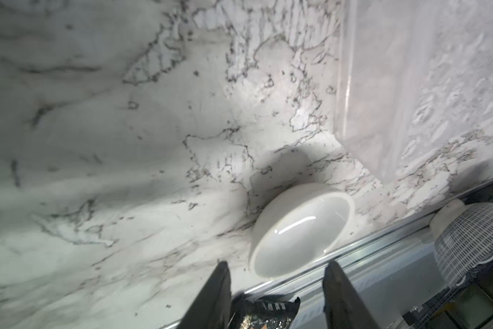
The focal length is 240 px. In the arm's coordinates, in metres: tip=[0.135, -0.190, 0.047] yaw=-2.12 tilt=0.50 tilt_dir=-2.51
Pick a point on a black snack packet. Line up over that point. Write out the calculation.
Black snack packet: at (264, 321)
Going straight down, the gripper lands at: (236, 196)
Error right in the image ≈ 0.004 m
Error up in the image ≈ -0.120 m
Image right, in the arm's axes = (cos(yaw), sin(yaw)) = (cos(-2.12), sin(-2.12)) = (-0.522, -0.853)
Image up, in the arm's axes = (-sin(yaw), cos(yaw)) = (0.853, -0.522)
Move = error right × image right + error up × image up = 0.004 × (-0.522, -0.853) + (-0.120) × (0.853, -0.522) = (-0.104, 0.059) m
Goal = tip + move = (0.135, -0.190) + (-0.104, 0.059) = (0.031, -0.131) m
Length of the move = √((-0.104)² + 0.059²) = 0.120 m
Lined up before the move (within 0.02 m)? 0.120 ≥ 0.02, so no
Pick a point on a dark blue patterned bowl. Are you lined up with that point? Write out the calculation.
Dark blue patterned bowl: at (476, 241)
Going straight down, the gripper lands at: (236, 196)
Error right in the image ≈ 0.222 m
Error up in the image ≈ -0.128 m
Image right, in the arm's axes = (cos(yaw), sin(yaw)) = (cos(-2.12), sin(-2.12)) = (-0.522, -0.853)
Image up, in the arm's axes = (-sin(yaw), cos(yaw)) = (0.853, -0.522)
Move = error right × image right + error up × image up = 0.222 × (-0.522, -0.853) + (-0.128) × (0.853, -0.522) = (-0.225, -0.123) m
Goal = tip + move = (0.135, -0.190) + (-0.225, -0.123) = (-0.090, -0.313) m
Length of the move = √((-0.225)² + (-0.123)²) = 0.256 m
Lined up (within 0.02 m)? 0.256 ≥ 0.02, so no
